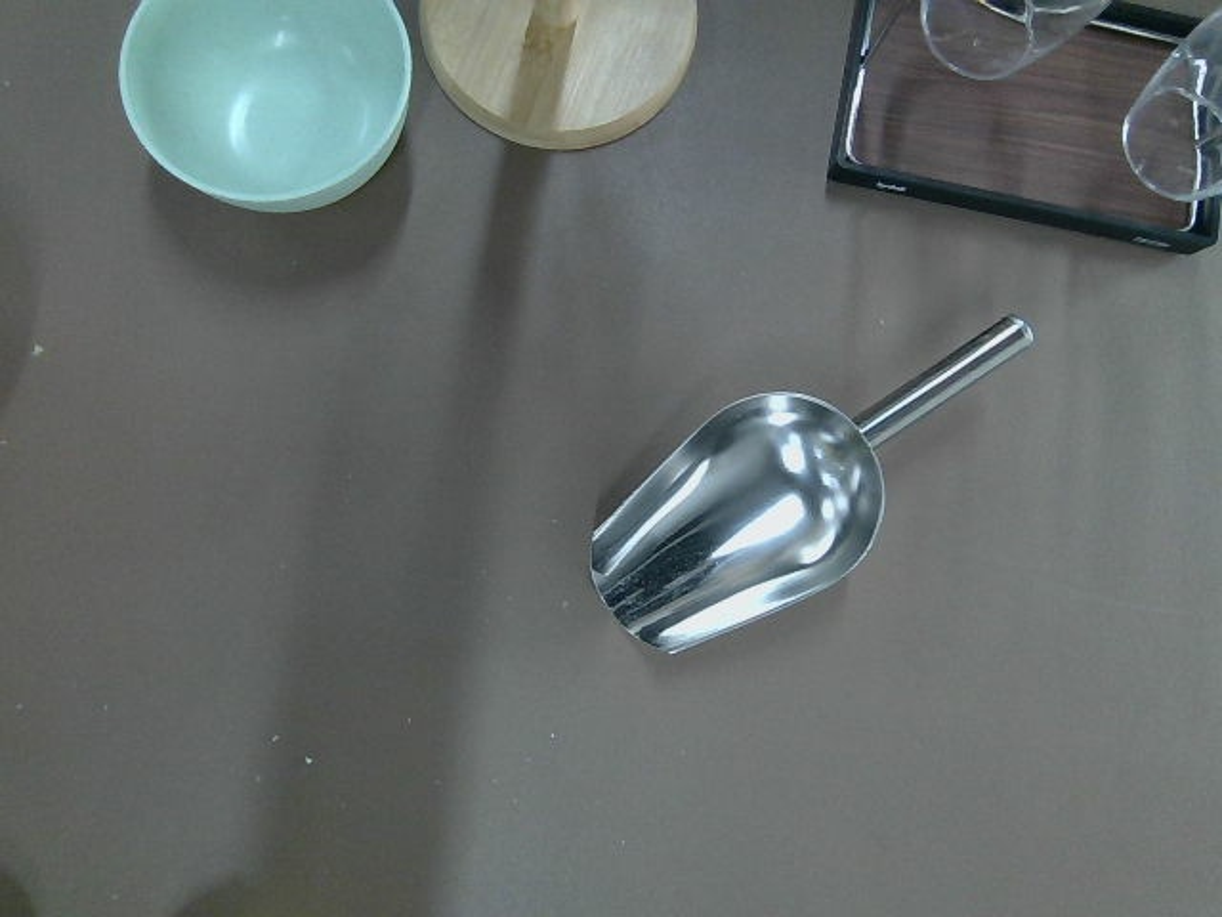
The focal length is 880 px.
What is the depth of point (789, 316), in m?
0.467
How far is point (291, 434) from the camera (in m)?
0.444
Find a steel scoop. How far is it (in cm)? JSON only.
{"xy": [743, 520], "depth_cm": 42.5}
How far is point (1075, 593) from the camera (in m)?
0.456
